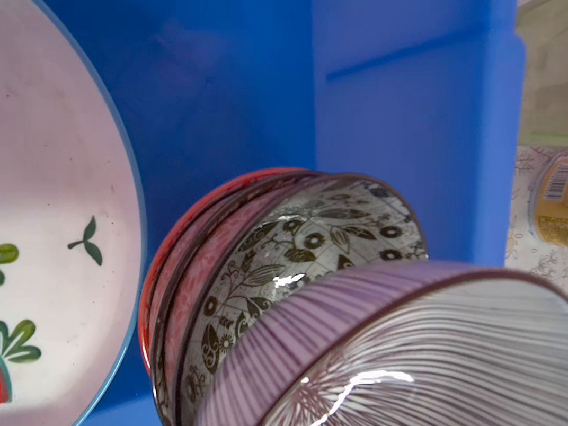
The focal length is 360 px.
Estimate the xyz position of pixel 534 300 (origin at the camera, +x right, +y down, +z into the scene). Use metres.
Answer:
(0.061, 0.022, 0.108)

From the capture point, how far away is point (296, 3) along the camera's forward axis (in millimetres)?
210

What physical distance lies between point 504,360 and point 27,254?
0.550ft

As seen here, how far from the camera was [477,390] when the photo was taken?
5.12 inches

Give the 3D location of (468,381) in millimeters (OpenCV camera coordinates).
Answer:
(57, 52, 130)

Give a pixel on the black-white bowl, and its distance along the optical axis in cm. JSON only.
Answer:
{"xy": [296, 251], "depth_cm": 17.0}

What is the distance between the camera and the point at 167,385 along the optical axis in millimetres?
104

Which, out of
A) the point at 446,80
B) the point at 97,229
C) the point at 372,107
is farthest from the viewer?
the point at 372,107

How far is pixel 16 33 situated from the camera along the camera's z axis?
0.354ft

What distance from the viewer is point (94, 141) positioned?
0.125 metres

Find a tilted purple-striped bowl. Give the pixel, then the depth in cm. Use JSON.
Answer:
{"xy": [389, 407], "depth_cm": 13.6}

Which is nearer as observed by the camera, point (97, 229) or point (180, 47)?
point (97, 229)

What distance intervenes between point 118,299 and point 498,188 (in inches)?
6.16

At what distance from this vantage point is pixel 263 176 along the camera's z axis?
0.136 m

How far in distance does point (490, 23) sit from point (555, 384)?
110mm

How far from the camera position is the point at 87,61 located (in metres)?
0.116

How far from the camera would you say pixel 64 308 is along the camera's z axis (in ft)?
0.427

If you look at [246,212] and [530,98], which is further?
[530,98]

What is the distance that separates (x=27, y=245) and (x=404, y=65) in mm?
173
